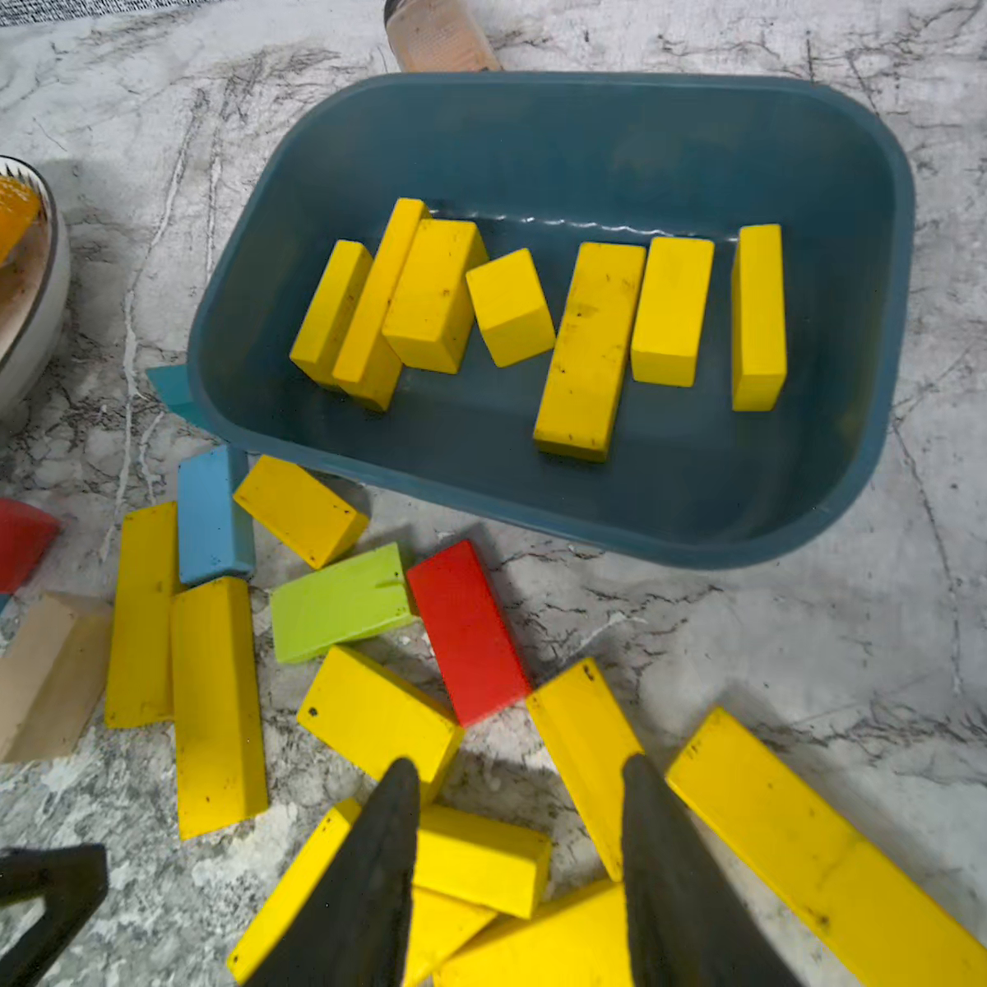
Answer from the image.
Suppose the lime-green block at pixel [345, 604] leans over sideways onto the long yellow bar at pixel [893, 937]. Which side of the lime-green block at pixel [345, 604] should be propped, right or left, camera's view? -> right
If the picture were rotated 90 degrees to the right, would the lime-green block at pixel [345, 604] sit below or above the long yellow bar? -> above
